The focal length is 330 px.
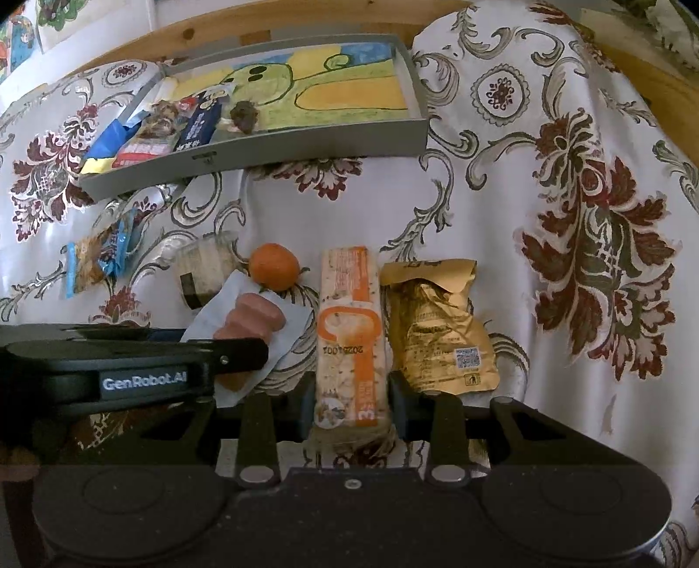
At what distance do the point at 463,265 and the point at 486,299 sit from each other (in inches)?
1.08

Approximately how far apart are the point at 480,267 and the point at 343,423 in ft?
0.452

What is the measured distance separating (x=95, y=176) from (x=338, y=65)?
31.3cm

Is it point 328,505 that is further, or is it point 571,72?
point 571,72

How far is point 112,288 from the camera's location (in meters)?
0.228

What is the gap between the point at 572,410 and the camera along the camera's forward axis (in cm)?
13.0

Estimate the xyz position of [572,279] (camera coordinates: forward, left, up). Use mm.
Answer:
(156, -125, 12)

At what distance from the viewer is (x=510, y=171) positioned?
0.713 ft

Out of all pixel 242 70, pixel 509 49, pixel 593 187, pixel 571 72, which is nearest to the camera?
pixel 593 187

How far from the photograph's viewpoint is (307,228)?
0.810 feet

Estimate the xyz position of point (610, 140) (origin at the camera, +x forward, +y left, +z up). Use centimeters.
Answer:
(16.5, -19.3, 12.1)

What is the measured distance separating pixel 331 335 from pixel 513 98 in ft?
0.865

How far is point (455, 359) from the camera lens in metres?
0.163

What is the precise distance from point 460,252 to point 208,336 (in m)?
0.179

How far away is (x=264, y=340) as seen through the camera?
0.650 feet

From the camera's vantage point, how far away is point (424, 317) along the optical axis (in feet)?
0.607

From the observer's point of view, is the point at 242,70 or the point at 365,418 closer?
the point at 365,418

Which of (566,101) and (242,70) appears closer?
(566,101)

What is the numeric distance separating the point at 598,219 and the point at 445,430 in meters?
0.154

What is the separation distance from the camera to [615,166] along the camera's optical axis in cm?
16.4

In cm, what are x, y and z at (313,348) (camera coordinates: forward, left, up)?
(19.6, 2.4, -2.8)

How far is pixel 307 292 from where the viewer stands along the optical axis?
227 mm

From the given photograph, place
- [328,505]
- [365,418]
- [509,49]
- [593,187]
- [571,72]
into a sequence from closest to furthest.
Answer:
[328,505]
[365,418]
[593,187]
[571,72]
[509,49]
